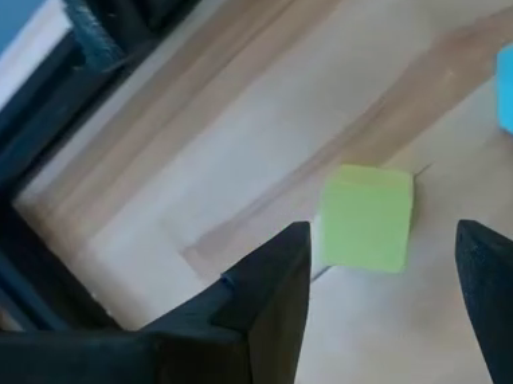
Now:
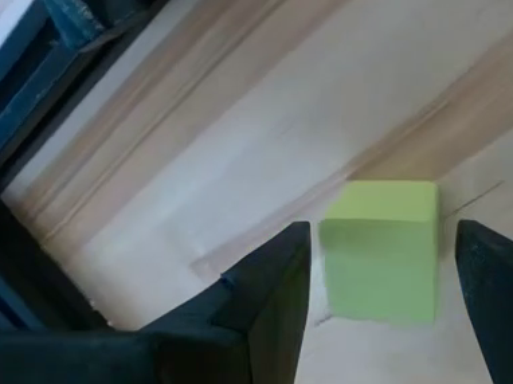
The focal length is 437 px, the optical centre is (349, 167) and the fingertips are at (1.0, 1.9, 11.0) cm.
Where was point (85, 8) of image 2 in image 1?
[109, 39]
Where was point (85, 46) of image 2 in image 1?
[106, 68]
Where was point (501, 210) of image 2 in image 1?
[434, 184]
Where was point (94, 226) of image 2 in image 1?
[97, 224]
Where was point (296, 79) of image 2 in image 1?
[273, 90]
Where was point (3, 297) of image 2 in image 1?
[18, 290]
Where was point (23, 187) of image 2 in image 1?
[34, 194]
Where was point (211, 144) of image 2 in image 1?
[203, 146]
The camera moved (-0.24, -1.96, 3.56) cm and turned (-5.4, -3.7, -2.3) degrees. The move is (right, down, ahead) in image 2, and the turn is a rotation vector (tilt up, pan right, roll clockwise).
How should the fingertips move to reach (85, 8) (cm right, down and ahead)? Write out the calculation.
In image 1: (109, 39)
Lens distortion: small
With the camera's turn undone = (109, 39) rotated by (5.4, 3.7, 2.3) degrees = (143, -11)
Shift in x = 143 - 85 = 58 px
Pixels from centre = 143 - 349 = -206 px
Depth = (focal length * move right - pixels from centre * move ahead) / shift = (437 * (-0.24) - (-206) * 3.56) / 58 = (-104.88 - (-733.36)) / 58 = 628.48 / 58 = 10.8 cm
Right of the camera = (x - centre x) * depth / focal length = (85 - 349) * 10.8 / 437 = -6.5 cm
Down from the camera = (y - centre y) * depth / focal length = (8 - 167) * 10.8 / 437 = -3.9 cm
From the fingertips = (right, down, depth) - fingertips = (-6.5, -3.9, 10.8) - (1.0, 1.9, 11.0) = (-7.5, -5.8, -0.2) cm
Would the fingertips close on that exact spot? no
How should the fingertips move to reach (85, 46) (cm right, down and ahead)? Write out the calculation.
In image 1: (106, 68)
Lens distortion: small
With the camera's turn undone = (106, 68) rotated by (5.4, 3.7, 2.3) degrees = (141, 19)
Shift in x = 141 - 85 = 56 px
Pixels from centre = 141 - 349 = -208 px
Depth = (focal length * move right - pixels from centre * move ahead) / shift = (437 * (-0.24) - (-208) * 3.56) / 56 = (-104.88 - (-740.48)) / 56 = 635.6 / 56 = 11.3 cm
Right of the camera = (x - centre x) * depth / focal length = (85 - 349) * 11.3 / 437 = -6.8 cm
Down from the camera = (y - centre y) * depth / focal length = (46 - 167) * 11.3 / 437 = -3.1 cm
From the fingertips = (right, down, depth) - fingertips = (-6.8, -3.1, 11.3) - (1.0, 1.9, 11.0) = (-7.8, -5.0, 0.3) cm
Would the fingertips close on that exact spot? no
